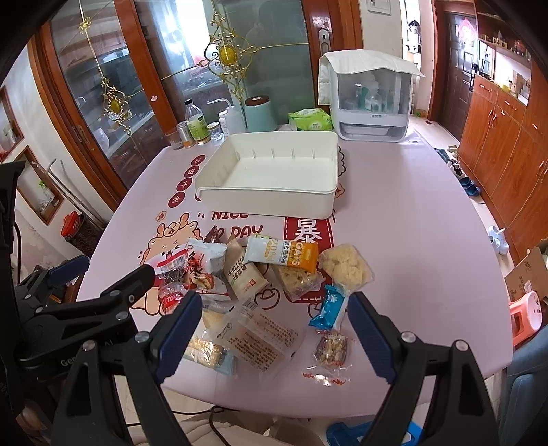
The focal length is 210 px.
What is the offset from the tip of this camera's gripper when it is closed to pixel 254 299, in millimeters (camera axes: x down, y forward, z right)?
(73, 222, -35)

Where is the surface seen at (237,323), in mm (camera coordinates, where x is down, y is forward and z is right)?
(123, 273, -52)

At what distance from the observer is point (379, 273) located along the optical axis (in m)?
0.337

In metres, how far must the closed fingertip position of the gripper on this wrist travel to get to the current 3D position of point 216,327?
0.203

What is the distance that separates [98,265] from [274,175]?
602 millimetres

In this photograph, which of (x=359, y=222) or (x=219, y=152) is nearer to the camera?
(x=359, y=222)

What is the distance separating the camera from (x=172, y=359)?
0.070 m

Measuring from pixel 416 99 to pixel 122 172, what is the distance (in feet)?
11.611

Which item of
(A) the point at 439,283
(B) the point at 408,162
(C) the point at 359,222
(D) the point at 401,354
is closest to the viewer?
(D) the point at 401,354

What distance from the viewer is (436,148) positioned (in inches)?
65.16

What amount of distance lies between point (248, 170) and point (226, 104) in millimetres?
390

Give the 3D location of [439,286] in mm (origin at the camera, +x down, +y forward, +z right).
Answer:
(94, 293, 307)

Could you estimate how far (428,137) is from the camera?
1.798 metres

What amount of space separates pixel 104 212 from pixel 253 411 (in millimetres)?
1730

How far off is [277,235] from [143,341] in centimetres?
36.7

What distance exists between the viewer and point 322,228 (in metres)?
0.417

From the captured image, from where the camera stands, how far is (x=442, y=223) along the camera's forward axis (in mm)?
367

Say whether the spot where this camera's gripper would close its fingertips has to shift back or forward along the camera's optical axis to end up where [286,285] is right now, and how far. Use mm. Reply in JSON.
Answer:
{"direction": "forward", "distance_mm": 201}

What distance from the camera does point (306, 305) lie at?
1.084 ft

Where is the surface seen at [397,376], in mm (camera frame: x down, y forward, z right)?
(51, 53, 45)

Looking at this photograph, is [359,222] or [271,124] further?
[271,124]

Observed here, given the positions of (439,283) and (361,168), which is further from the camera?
(361,168)

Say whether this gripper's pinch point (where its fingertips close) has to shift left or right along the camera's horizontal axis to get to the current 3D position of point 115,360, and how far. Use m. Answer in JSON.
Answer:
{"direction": "left", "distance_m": 0.069}

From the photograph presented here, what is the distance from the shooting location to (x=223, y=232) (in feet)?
1.492

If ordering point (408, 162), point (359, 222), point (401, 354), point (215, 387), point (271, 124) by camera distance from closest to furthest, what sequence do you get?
point (401, 354), point (215, 387), point (359, 222), point (408, 162), point (271, 124)

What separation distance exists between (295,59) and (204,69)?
34.6 cm

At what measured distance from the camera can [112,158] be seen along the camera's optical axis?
1085 millimetres
